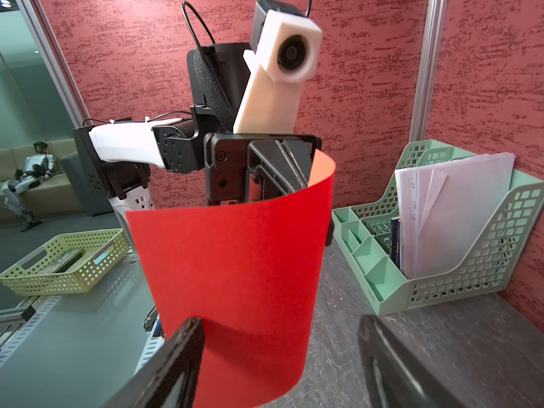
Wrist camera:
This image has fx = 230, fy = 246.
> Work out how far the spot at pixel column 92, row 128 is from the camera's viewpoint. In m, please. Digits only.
0.39
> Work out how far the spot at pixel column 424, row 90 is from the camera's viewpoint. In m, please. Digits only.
0.68
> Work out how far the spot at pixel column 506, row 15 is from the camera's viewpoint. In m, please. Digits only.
0.45
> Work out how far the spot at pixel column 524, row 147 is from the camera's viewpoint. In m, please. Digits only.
0.46
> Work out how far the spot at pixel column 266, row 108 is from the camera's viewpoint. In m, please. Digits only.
0.17
